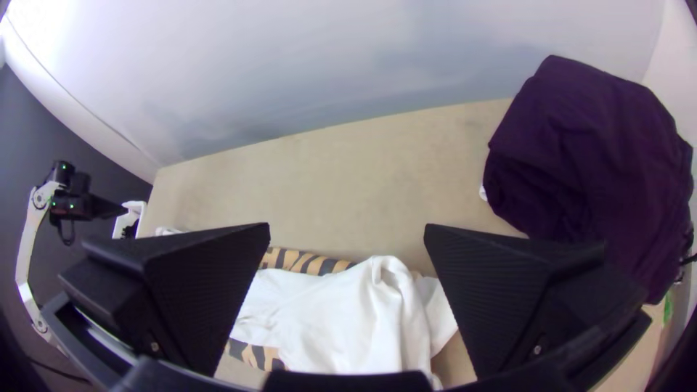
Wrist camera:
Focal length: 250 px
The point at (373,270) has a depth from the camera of 0.206m.
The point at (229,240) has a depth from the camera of 0.071m.
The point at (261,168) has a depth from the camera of 0.451m.
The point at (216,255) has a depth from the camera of 0.064m.
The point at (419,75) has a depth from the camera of 0.458m.
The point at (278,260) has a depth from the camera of 0.343m.
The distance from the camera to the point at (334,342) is 0.215m.
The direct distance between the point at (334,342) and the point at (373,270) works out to 0.101m.
